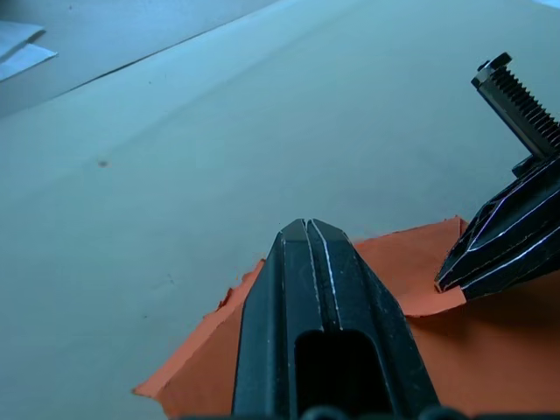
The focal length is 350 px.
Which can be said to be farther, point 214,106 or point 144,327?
point 214,106

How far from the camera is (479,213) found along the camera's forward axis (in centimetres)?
13.3

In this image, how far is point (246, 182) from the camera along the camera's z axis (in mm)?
174

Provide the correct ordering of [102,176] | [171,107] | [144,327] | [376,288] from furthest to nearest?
[171,107], [102,176], [144,327], [376,288]

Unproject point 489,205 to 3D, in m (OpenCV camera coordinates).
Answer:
(0.081, -0.002, 0.132)

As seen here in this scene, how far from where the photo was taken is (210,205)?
0.160 metres

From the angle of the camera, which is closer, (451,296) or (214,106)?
(451,296)

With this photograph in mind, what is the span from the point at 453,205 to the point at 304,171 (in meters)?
0.079

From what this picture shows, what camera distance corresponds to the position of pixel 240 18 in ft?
1.039

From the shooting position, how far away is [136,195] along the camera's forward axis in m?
0.158

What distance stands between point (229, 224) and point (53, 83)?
0.515 feet

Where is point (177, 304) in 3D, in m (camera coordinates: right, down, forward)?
(-0.037, 0.034, 0.123)

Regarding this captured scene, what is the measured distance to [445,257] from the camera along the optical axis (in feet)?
0.452

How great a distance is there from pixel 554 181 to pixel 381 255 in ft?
0.228

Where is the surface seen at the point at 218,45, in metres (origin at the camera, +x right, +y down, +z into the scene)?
(-0.049, -0.131, 0.275)

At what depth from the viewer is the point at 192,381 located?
83 millimetres

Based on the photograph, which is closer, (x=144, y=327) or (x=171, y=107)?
(x=144, y=327)

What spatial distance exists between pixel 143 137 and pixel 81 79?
76mm

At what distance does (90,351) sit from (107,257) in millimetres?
37

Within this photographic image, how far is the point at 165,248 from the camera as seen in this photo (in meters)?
0.140

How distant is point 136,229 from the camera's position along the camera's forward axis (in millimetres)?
144

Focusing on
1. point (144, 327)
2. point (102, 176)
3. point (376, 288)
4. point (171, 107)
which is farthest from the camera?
point (171, 107)

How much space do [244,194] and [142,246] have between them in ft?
0.174
